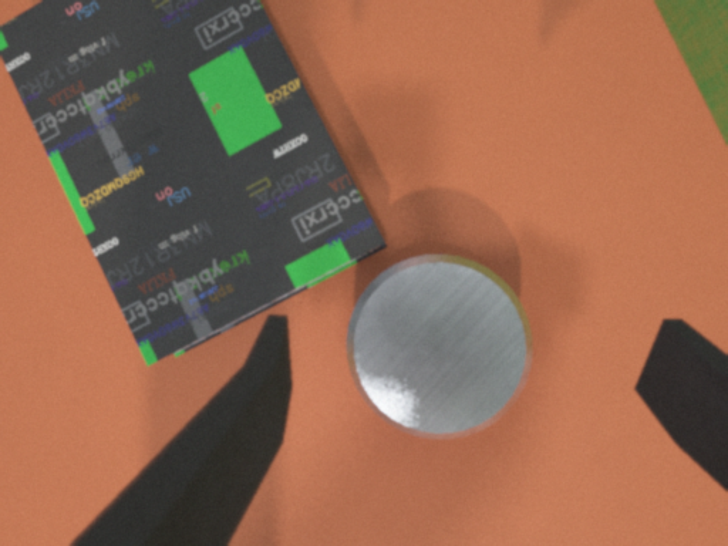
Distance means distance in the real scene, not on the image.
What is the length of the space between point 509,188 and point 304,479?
0.621ft

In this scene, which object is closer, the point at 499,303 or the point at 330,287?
the point at 499,303

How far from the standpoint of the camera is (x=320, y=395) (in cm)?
24.5

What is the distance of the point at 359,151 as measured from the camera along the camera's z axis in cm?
24.6

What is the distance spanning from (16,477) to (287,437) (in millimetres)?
160

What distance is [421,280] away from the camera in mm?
207

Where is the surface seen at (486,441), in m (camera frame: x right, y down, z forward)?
(0.064, 0.088, 0.237)

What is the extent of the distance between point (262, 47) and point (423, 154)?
0.096m

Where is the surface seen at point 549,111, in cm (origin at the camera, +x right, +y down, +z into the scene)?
(9.7, -8.4, 23.8)

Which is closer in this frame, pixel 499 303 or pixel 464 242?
pixel 499 303

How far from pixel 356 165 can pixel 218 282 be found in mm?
95

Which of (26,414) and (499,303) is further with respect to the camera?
(26,414)

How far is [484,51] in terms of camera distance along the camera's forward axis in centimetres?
24.1

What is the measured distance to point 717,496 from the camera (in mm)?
226

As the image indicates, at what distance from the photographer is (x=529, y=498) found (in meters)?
0.234

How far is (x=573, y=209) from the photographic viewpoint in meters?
0.236

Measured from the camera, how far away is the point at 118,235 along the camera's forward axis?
0.227 meters

